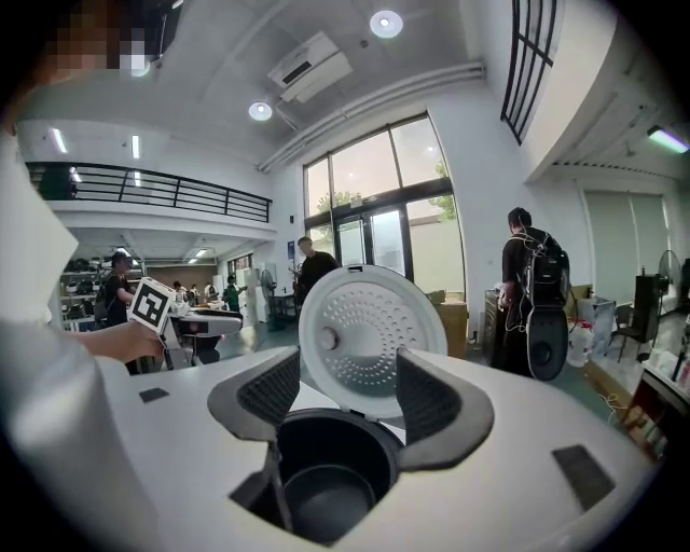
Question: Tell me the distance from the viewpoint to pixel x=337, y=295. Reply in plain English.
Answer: The image puts pixel x=337, y=295 at a depth of 0.28 metres.

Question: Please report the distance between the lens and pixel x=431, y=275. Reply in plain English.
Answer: The depth at pixel x=431, y=275 is 2.71 metres.

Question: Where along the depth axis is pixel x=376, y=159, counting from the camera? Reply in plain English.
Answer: Pixel x=376, y=159 appears at a camera distance of 3.20 metres.

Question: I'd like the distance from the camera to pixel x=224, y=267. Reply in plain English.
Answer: The camera's distance to pixel x=224, y=267 comes out to 5.78 metres.

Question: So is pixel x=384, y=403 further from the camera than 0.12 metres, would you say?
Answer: Yes

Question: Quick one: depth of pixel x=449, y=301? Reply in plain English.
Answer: Along the camera's viewing axis, pixel x=449, y=301 is 1.61 metres out.

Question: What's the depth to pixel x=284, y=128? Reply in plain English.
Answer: The z-distance from the camera to pixel x=284, y=128 is 3.75 metres.

